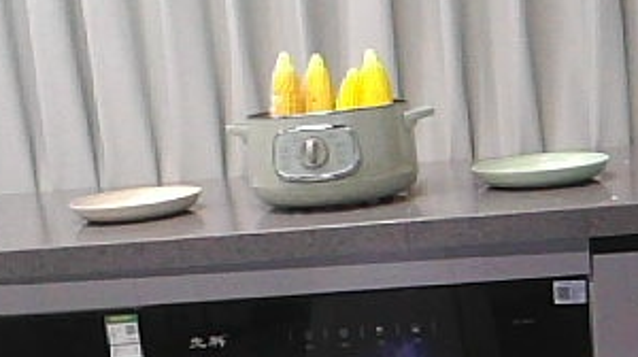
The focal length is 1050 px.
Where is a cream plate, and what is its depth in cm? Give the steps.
Position in the image: (143, 202)
Opposite edges: (73, 209), (196, 198)
Size in the image = √((196 - 73)² + (209 - 198)²) = 123 px
Real size ≈ 17.6 cm
Distance = focal length × real size / size in the image = 1050 × 17.6 / 123 = 150.2 cm
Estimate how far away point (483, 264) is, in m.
1.324
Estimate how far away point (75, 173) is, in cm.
202.2
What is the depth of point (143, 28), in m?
1.967
